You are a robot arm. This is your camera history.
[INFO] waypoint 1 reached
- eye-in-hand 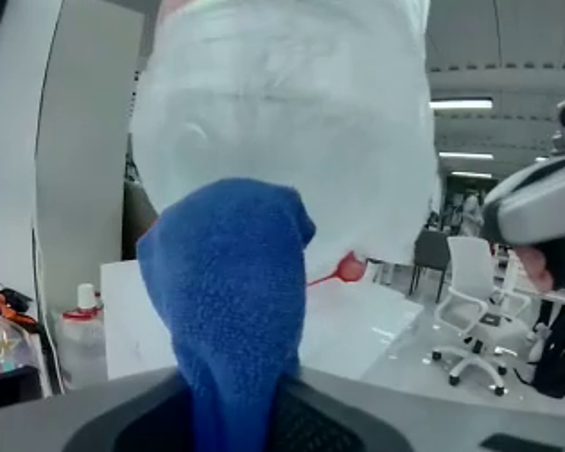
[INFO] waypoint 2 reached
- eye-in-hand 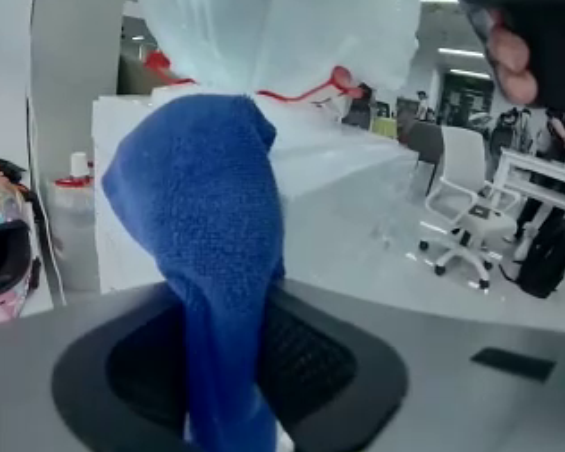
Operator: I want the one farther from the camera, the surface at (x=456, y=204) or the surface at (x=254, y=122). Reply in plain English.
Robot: Farther: the surface at (x=456, y=204)
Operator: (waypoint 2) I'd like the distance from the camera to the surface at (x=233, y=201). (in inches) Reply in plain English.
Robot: Depth: 3.5 inches.
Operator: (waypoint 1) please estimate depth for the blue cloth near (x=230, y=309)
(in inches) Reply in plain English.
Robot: 3.3 inches from the camera.
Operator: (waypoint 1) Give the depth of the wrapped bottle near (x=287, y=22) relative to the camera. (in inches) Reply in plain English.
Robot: About 5.5 inches.
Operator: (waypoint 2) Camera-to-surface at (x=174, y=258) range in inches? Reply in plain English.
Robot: The depth is 3.4 inches.
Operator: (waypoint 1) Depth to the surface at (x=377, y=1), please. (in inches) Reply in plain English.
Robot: It's 5.5 inches away.
